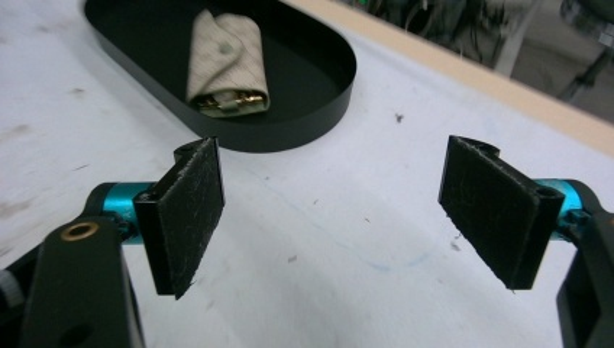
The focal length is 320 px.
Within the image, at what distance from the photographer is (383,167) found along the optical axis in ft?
0.76

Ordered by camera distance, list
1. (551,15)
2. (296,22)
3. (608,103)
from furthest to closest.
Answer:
(551,15), (608,103), (296,22)

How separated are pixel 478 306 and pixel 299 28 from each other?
28.0 centimetres

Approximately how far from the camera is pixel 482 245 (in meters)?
0.09

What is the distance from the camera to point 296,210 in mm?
207

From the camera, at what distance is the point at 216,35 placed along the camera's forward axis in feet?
0.86

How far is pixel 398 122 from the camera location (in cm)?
26.1

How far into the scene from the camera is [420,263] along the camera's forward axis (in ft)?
0.62

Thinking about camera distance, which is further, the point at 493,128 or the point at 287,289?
the point at 493,128

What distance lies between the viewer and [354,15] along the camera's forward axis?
15.06 inches

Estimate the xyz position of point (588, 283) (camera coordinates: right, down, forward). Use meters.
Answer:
(0.058, 0.023, 0.065)

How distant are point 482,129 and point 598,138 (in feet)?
0.35

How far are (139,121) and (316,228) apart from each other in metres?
0.17

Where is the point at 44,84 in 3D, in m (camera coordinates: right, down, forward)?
(-0.228, -0.077, 0.272)

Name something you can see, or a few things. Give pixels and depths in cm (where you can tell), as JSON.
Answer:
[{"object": "pouch", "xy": [223, 67], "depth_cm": 24.3}, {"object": "tray", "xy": [319, 109]}]

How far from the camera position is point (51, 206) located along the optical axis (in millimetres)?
201

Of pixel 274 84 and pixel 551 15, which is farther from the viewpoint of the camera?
pixel 551 15

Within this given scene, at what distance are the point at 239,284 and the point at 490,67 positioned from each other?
1.56 m
